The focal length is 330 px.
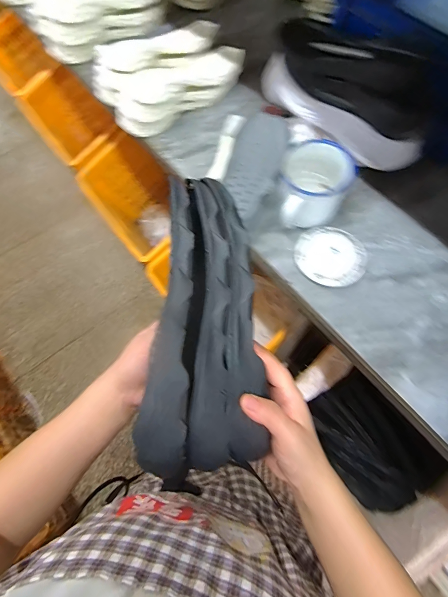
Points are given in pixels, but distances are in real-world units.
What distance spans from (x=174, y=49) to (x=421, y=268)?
0.630 metres

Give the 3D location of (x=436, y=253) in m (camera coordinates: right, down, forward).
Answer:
(0.349, -0.075, 0.549)

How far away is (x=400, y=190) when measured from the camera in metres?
0.591

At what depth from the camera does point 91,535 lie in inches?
9.89

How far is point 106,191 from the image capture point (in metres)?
1.333

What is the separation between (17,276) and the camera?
163.7 centimetres

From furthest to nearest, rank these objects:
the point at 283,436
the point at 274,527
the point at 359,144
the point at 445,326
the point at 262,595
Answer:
the point at 359,144
the point at 445,326
the point at 274,527
the point at 283,436
the point at 262,595

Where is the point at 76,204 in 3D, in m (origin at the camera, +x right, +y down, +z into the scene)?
(-0.778, -0.497, 1.767)

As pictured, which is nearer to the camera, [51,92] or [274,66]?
[274,66]

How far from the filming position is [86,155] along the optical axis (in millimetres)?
1250

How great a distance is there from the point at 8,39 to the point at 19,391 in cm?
170.5

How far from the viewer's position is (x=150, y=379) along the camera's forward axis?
0.937ft

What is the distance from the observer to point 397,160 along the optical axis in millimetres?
537

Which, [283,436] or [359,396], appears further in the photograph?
[359,396]

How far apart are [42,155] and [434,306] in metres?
2.216

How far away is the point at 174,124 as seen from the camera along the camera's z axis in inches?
26.52

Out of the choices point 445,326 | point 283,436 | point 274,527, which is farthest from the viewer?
point 445,326

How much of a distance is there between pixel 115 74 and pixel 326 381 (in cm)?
88.3

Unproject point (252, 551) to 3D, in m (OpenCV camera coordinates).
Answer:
(0.025, 0.218, 0.287)

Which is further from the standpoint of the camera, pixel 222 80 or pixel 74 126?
pixel 74 126

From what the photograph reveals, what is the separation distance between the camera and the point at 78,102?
5.109ft

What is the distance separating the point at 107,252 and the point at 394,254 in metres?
1.414

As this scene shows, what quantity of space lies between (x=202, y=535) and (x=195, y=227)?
256 millimetres
